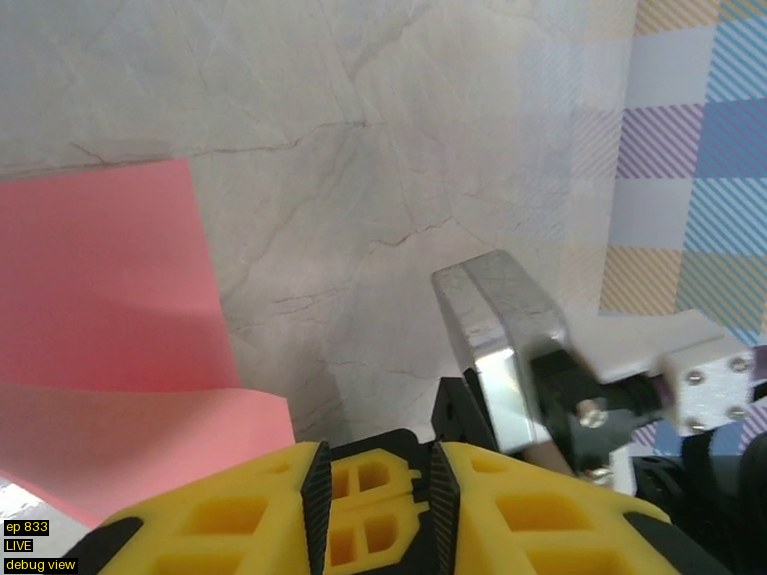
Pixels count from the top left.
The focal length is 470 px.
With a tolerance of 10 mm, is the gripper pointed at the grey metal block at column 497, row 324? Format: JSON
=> {"value": false}
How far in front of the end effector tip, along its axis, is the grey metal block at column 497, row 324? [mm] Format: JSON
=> {"value_mm": 26}
